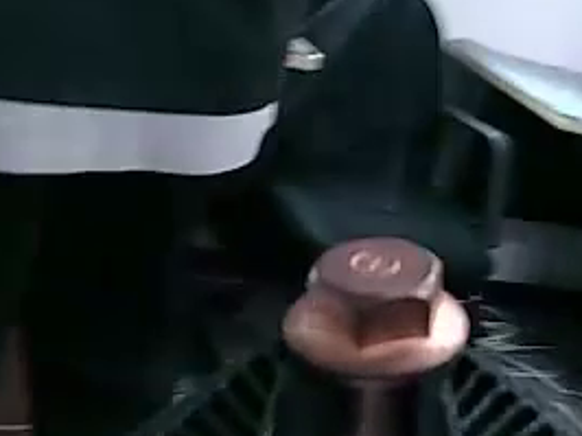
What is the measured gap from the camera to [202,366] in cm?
184.7

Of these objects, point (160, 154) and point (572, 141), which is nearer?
point (160, 154)

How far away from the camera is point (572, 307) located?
2.54 m

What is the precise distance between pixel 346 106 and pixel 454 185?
1.150ft

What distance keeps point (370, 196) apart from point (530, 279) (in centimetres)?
78.0

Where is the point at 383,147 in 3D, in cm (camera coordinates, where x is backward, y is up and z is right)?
(-198.2, 14.1, 18.6)

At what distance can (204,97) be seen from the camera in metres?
0.59

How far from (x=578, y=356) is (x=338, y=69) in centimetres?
95.2

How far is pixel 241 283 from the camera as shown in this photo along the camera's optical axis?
2.15m

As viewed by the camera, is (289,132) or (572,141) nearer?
(289,132)

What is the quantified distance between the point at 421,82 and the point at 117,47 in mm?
1531

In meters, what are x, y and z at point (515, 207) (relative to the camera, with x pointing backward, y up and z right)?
(-2.409, 0.026, 0.556)

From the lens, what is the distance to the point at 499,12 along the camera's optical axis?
2283 mm

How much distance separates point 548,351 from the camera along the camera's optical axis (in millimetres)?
2264

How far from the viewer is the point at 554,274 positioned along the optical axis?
8.324 feet

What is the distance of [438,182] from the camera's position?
2122 mm

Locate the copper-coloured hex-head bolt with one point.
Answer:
[375, 316]
